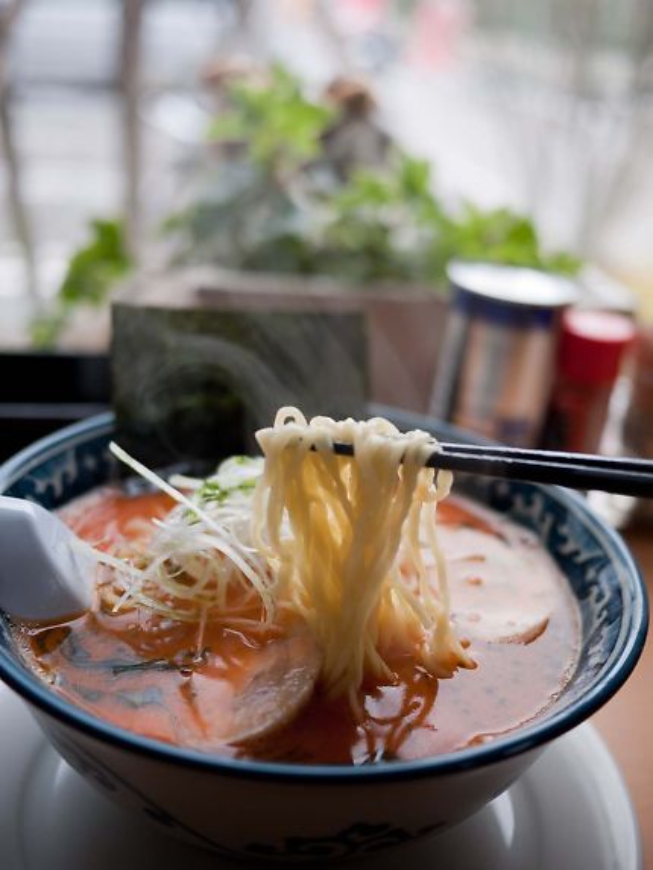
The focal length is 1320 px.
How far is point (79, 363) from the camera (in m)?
0.695
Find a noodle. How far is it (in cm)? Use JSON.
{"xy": [356, 545], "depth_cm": 47.5}
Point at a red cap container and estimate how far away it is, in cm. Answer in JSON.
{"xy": [593, 345], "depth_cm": 66.0}
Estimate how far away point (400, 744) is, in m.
0.453
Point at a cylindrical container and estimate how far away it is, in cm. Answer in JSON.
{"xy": [500, 349], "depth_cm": 67.5}
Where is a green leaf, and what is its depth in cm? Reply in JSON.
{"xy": [85, 280], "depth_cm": 85.5}
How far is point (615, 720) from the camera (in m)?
0.520
